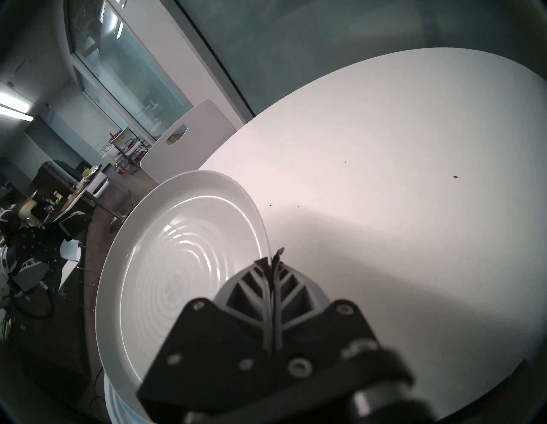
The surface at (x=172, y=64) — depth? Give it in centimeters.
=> Roughly 108.4 cm.
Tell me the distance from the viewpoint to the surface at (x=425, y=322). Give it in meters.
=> Roughly 0.140 m.
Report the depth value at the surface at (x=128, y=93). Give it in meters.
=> Roughly 2.665 m.
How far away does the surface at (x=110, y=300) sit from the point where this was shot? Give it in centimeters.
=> Roughly 16.5 cm.
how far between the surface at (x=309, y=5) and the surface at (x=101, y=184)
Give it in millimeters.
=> Roughly 4576 mm.
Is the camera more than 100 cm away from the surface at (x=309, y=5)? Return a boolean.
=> False
